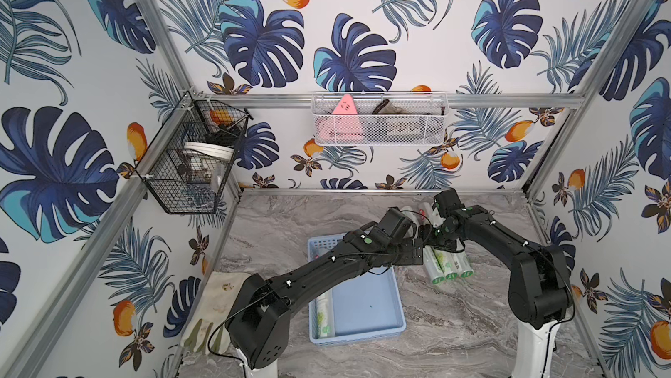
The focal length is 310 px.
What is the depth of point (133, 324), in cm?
73.0
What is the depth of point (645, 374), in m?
0.750
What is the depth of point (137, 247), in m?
0.743
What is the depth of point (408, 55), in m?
0.874
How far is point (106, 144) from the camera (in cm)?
65.0
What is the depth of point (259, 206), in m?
1.203
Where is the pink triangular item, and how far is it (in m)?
(341, 126), 0.887 m
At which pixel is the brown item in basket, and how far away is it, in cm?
(385, 108), 92.3 cm
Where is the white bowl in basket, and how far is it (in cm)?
(208, 152), 80.2 cm
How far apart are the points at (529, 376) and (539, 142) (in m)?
0.823
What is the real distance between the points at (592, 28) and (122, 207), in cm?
122.2
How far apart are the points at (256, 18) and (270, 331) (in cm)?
78.2
